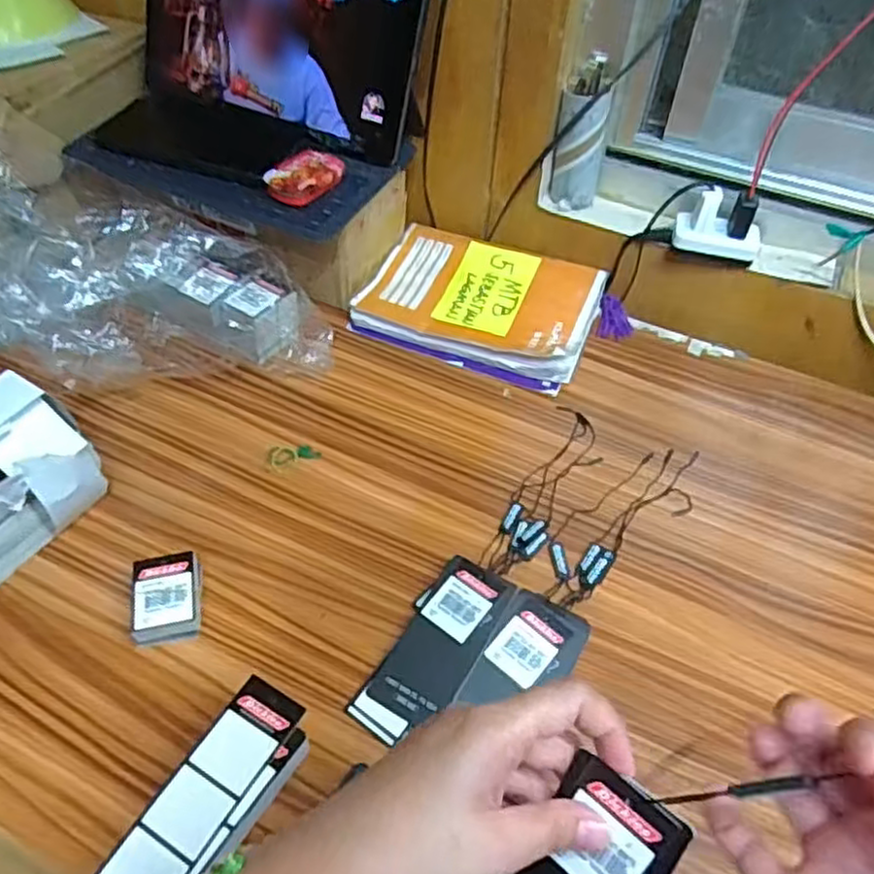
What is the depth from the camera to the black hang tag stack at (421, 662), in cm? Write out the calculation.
Opposite edges: (485, 569), (376, 738)
Physical span parallel to the image plane: about 12.7 cm
Span in the image = sqrt((485 - 376)^2 + (738 - 569)^2) = 201 px
Focal length: about 710 px
Depth = focal length * physical span / span in the image = 710 * 12.7 / 201 = 44.9 cm
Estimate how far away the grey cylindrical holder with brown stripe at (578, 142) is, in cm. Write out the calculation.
Opposite edges: (592, 50), (568, 211)
Physical span parallel to the image plane: about 14.4 cm
Span in the image = sqrt((592 - 568)^2 + (211 - 50)^2) = 163 px
Depth = focal length * physical span / span in the image = 710 * 14.4 / 163 = 62.7 cm
